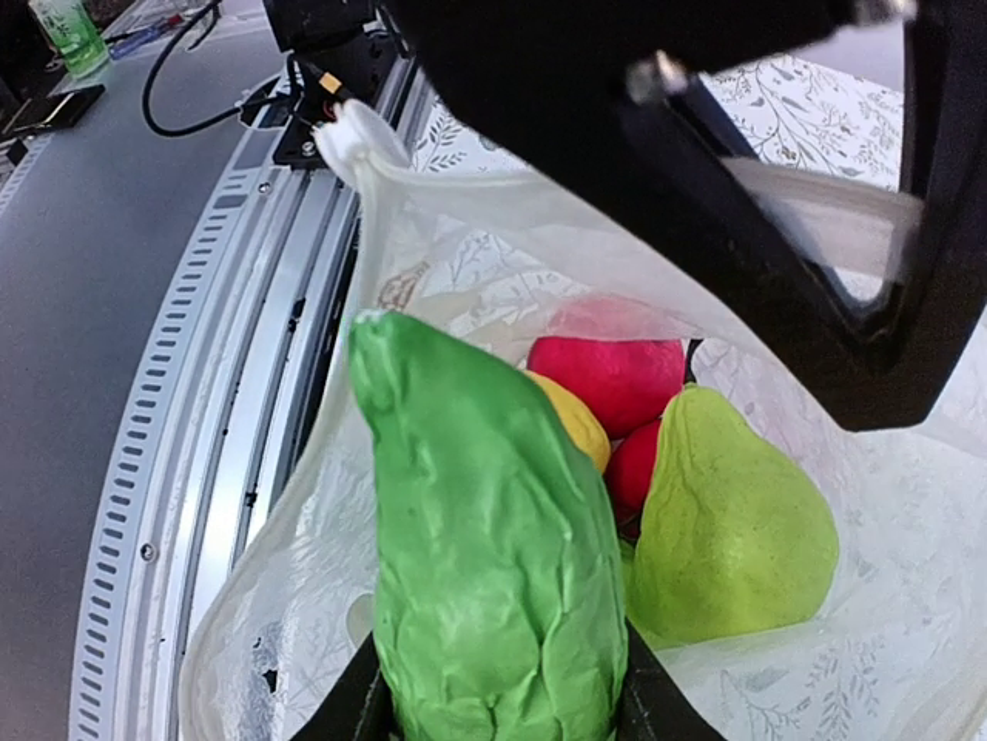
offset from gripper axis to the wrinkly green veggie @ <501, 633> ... left 0.1 cm, up 3.2 cm
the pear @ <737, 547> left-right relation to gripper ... right
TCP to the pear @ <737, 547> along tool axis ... 4.1 cm
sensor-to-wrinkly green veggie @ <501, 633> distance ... 5.9 cm
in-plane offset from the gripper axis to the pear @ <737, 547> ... right 7.1 cm, down 2.1 cm
